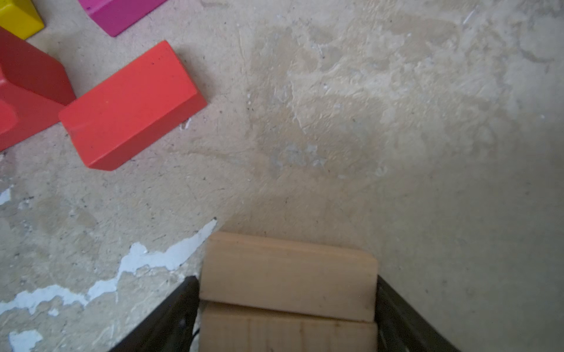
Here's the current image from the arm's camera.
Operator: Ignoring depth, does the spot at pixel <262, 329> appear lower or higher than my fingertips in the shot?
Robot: lower
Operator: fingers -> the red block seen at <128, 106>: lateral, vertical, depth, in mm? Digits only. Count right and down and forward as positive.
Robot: -70, -72, +36
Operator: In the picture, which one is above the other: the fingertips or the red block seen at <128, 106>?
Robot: the red block seen at <128, 106>
